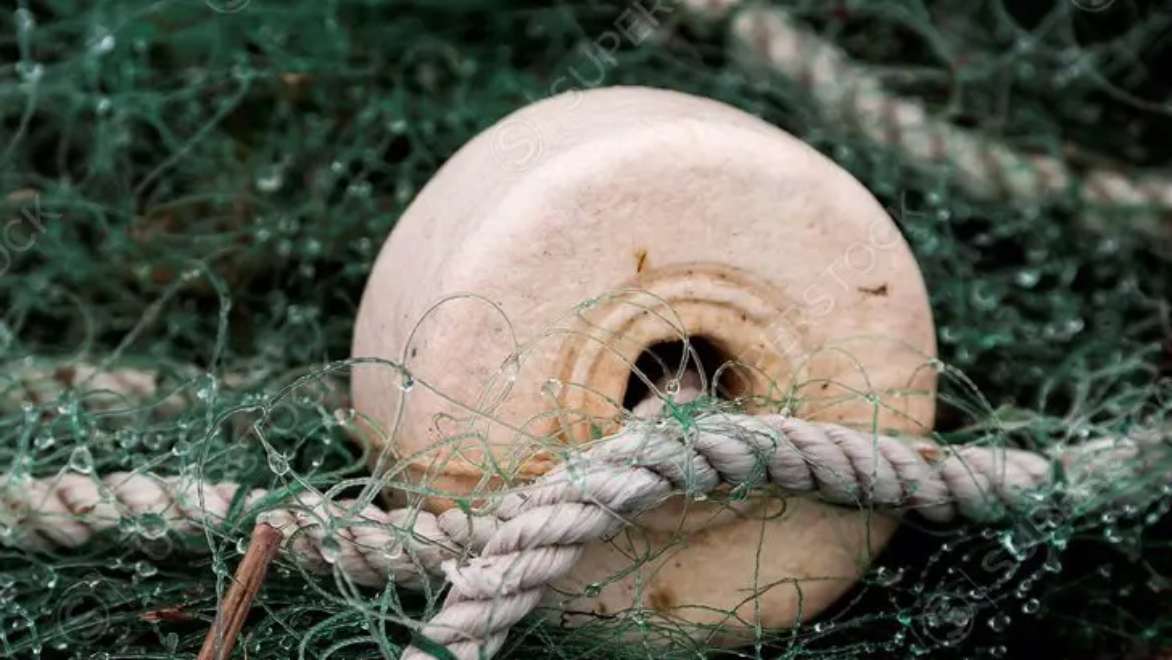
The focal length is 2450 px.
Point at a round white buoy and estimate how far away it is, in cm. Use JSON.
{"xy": [644, 330], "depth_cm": 38.7}
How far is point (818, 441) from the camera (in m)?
0.373
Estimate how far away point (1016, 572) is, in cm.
42.0
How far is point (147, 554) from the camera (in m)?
0.405
